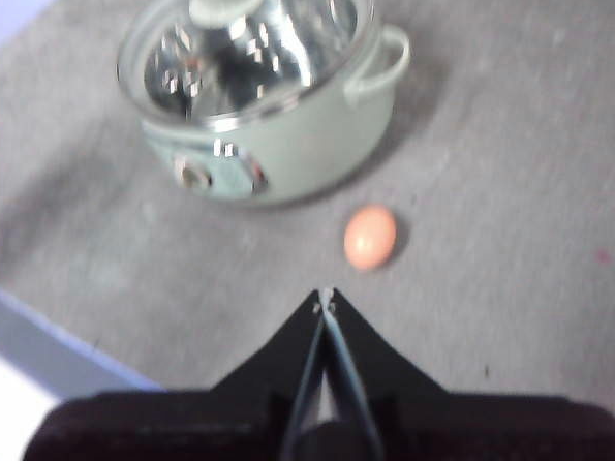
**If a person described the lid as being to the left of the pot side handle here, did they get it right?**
yes

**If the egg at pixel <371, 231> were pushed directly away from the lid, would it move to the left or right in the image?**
right

